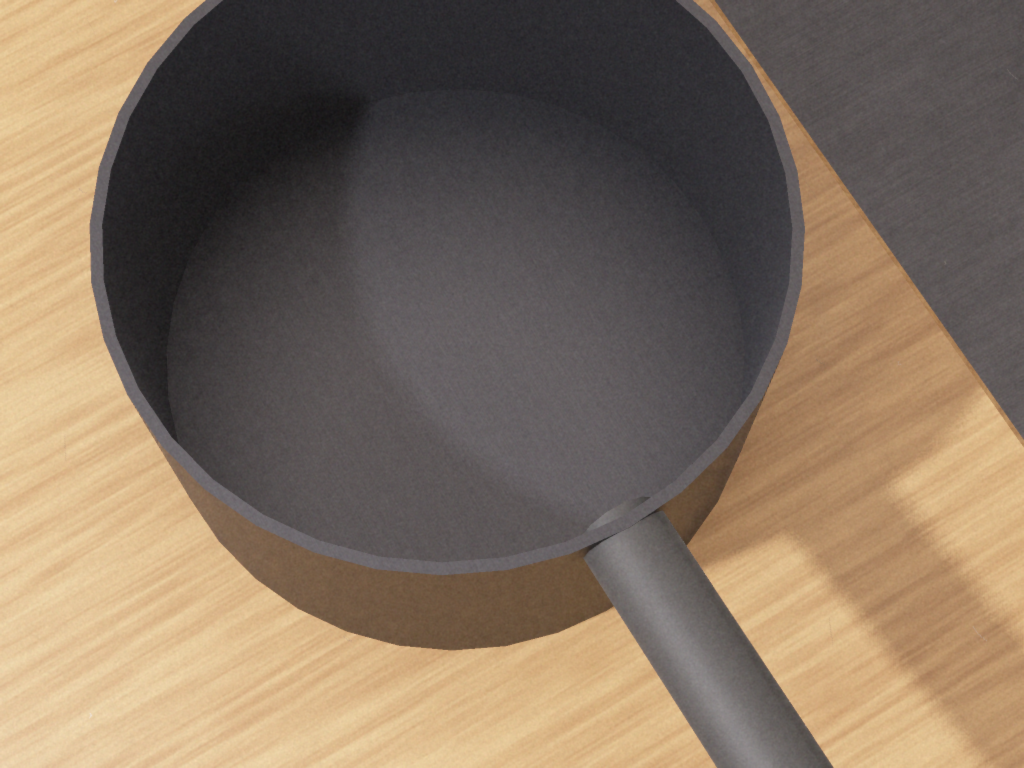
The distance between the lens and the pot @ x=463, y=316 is 64 cm.
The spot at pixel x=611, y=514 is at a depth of 53 cm.
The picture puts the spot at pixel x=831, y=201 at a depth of 66 cm.
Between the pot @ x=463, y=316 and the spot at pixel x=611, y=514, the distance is 13 cm.
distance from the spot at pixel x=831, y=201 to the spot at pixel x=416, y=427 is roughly 13 cm
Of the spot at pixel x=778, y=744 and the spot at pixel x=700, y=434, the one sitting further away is the spot at pixel x=700, y=434.
